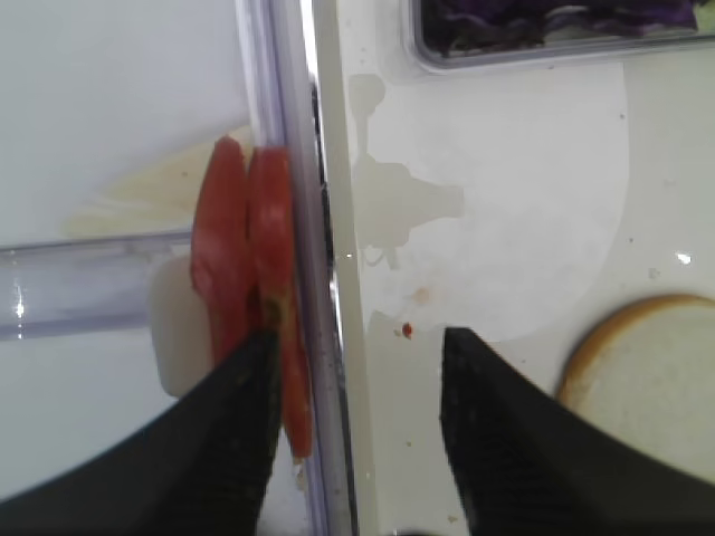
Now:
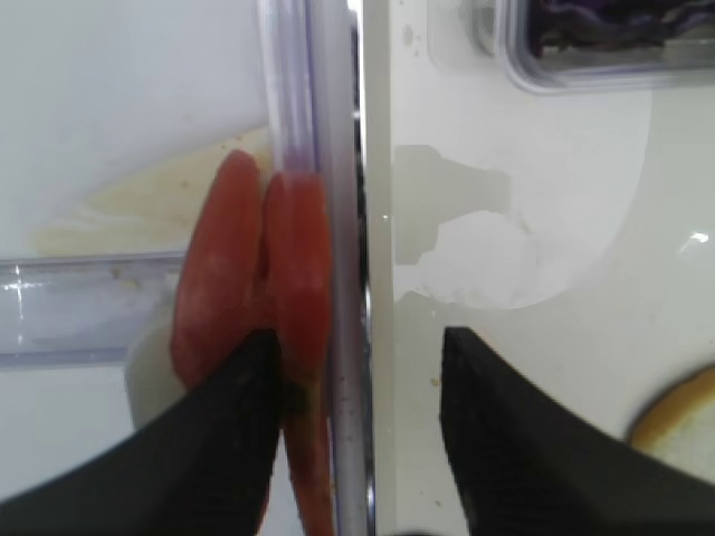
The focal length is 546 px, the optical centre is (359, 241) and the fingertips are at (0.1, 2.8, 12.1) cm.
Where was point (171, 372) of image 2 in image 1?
[191, 289]
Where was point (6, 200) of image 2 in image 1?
[39, 192]
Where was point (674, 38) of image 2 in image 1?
[546, 35]
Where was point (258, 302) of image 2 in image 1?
[245, 245]
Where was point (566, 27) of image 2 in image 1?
[469, 34]
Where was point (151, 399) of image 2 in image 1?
[171, 314]
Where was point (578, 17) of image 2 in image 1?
[470, 23]
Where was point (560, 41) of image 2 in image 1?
[466, 45]
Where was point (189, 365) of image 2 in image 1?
[204, 284]
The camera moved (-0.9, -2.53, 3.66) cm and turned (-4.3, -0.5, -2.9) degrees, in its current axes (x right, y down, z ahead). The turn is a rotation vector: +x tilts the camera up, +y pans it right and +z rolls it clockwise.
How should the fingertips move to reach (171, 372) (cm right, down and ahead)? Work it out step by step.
Match in image 1: (191, 289)
Lens distortion: small
Corrected for the turn = (191, 289) rotated by (4.3, 0.5, 2.9) degrees = (196, 239)
Disparity in y = 239 - 372 = -133 px
Pixels from centre = 239 - 241 = -2 px
Depth = (focal length * move down - pixels from centre * move ahead) / disparity = (546 * (-2.53) - (-2) * 3.66) / (-133) = (-1381.38 - (-7.32)) / (-133) = -1374.06 / (-133) = 10.3 cm
Right of the camera = (x - centre x) * depth / focal length = (171 - 359) * 10.3 / 546 = -3.5 cm
Down from the camera = (y - centre y) * depth / focal length = (372 - 241) * 10.3 / 546 = 2.5 cm
From the fingertips = (right, down, depth) - fingertips = (-3.5, 2.5, 10.3) - (0.1, 2.8, 12.1) = (-3.6, -0.3, -1.8) cm
Would the fingertips close on that exact spot? maybe
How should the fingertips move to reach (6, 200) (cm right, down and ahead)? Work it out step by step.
Match in image 1: (39, 192)
Lens distortion: small
Corrected for the turn = (39, 192) rotated by (4.3, 0.5, 2.9) degrees = (46, 135)
Disparity in y = 135 - 200 = -65 px
Pixels from centre = 135 - 241 = -106 px
Depth = (focal length * move down - pixels from centre * move ahead) / disparity = (546 * (-2.53) - (-106) * 3.66) / (-65) = (-1381.38 - (-387.96)) / (-65) = -993.42 / (-65) = 15.3 cm
Right of the camera = (x - centre x) * depth / focal length = (6 - 359) * 15.3 / 546 = -9.9 cm
Down from the camera = (y - centre y) * depth / focal length = (200 - 241) * 15.3 / 546 = -1.1 cm
From the fingertips = (right, down, depth) - fingertips = (-9.9, -1.1, 15.3) - (0.1, 2.8, 12.1) = (-10.0, -3.9, 3.2) cm
Would the fingertips close on that exact spot? no
